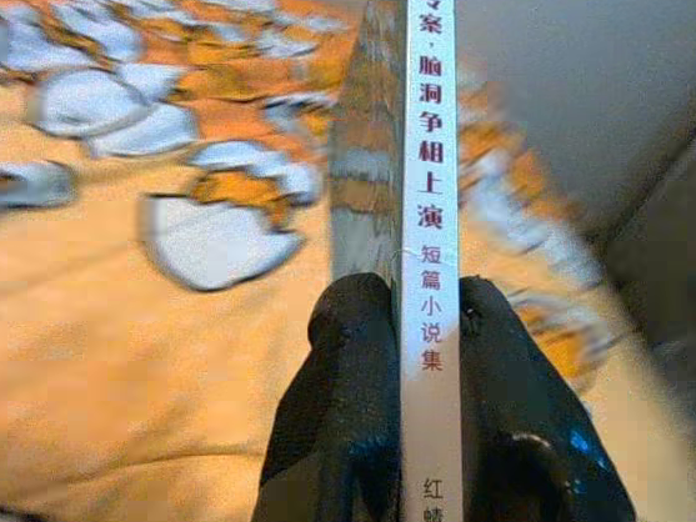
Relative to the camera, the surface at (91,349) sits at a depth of 32.4 cm.
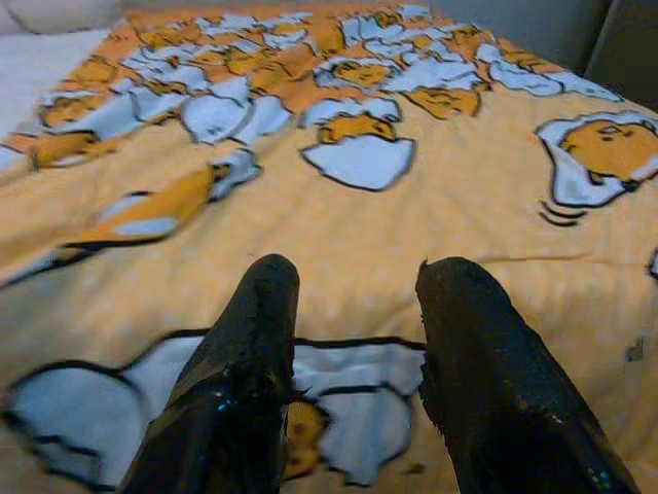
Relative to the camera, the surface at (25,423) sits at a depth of 29.2 cm.
